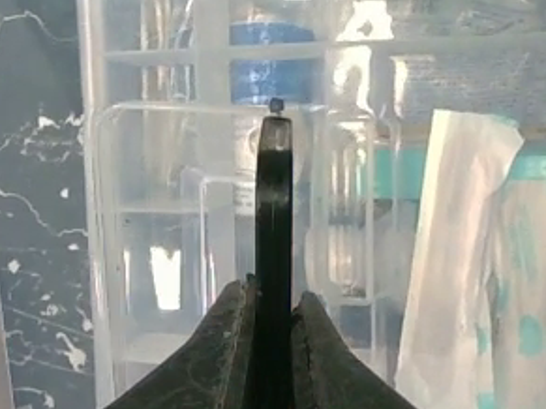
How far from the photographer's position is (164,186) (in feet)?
0.699

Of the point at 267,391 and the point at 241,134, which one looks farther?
the point at 241,134

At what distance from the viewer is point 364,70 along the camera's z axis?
19.9 centimetres

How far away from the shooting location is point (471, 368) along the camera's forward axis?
0.198 m

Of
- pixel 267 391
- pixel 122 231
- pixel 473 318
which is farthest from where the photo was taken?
pixel 122 231

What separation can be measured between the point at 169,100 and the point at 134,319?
0.066 m

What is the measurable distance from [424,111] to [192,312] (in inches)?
3.46

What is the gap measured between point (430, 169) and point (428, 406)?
0.218 ft

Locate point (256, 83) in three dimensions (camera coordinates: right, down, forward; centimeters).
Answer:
(-0.5, -3.3, 20.4)

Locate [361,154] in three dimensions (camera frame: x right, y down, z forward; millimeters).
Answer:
(25, -14, 206)

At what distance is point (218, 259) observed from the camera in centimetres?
21.2

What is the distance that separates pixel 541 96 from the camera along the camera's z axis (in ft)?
0.634

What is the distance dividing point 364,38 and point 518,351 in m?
0.096

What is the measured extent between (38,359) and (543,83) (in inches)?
11.24

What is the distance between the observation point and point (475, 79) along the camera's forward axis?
0.195m

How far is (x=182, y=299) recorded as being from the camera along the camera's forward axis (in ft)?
0.710

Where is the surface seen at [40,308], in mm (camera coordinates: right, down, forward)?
(-117, 52, 370)

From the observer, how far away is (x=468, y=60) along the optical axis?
0.194 m

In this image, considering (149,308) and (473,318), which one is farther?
(149,308)

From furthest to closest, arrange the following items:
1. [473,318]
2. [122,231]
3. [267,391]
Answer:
[122,231]
[473,318]
[267,391]

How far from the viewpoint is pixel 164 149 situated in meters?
0.212

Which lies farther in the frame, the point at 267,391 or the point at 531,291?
the point at 531,291

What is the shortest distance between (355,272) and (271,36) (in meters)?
0.071
